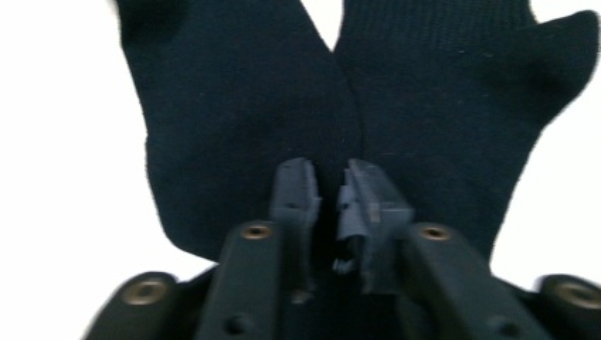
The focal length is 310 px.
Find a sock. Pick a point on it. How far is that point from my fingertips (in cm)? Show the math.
Where the fingertips would meet: at (326, 190), depth ~ 11.4 cm
Sock: at (244, 95), depth ~ 11.3 cm
Forward = object depth - fingertip depth = 11.3 - 11.4 = -0.1 cm
Right of the fingertips ~ -3.0 cm
Down from the fingertips ~ -3.5 cm
Distance = sqrt(forward**2 + right**2 + down**2) = sqrt((-0.1)**2 + (-3.0)**2 + (-3.5)**2) = 4.6 cm
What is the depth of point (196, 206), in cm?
10.7
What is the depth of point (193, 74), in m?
0.12
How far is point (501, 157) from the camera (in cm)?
9.8
